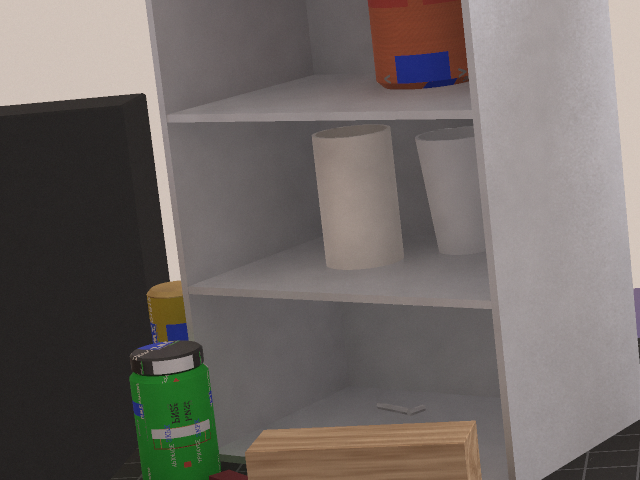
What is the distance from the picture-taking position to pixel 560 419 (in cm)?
168.8

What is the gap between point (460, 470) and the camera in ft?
5.138

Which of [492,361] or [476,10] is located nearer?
[476,10]

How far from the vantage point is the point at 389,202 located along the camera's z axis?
70.12 inches

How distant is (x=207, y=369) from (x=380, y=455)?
0.732 ft

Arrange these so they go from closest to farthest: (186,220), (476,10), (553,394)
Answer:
(476,10)
(553,394)
(186,220)

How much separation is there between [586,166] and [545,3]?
0.469 ft

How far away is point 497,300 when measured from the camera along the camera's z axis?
160.9 cm

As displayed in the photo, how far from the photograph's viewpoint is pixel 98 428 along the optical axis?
11.656 feet

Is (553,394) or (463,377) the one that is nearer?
(553,394)

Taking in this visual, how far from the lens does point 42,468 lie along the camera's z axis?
3586 millimetres

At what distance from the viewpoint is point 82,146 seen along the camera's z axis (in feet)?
11.335

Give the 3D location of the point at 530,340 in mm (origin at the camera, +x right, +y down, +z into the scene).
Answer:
(163, 78, 1648)

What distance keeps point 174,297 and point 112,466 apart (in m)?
1.741

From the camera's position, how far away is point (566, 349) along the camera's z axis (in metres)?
1.693

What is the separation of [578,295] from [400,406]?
23.9 centimetres

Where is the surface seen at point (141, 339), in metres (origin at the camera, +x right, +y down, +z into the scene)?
(-0.294, 0.164, 3.506)

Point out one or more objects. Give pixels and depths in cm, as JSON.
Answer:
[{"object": "mug", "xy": [358, 196], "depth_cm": 176.8}, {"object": "jar", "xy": [174, 412], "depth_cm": 172.3}]
